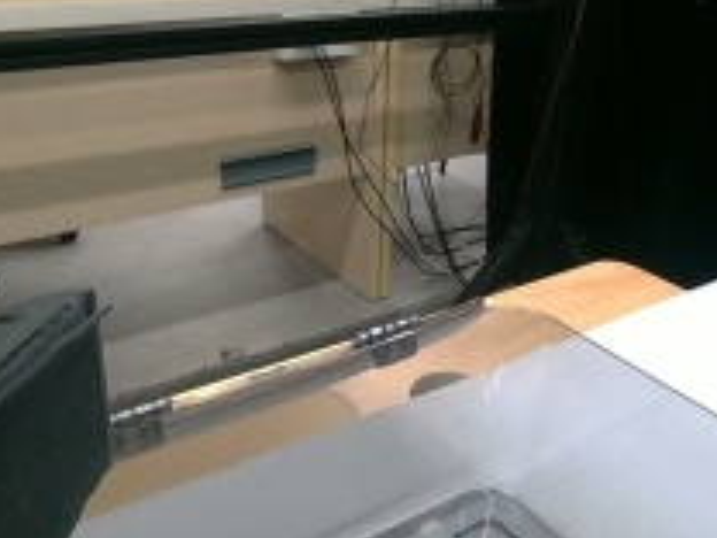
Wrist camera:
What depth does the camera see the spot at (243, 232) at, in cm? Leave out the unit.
215.5

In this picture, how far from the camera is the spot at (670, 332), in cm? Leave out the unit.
48.5

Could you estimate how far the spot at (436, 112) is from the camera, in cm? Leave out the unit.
166.2

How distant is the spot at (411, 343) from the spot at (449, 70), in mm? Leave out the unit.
1428

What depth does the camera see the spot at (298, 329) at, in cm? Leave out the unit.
168.0

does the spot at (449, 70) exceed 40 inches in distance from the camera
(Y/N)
Y.

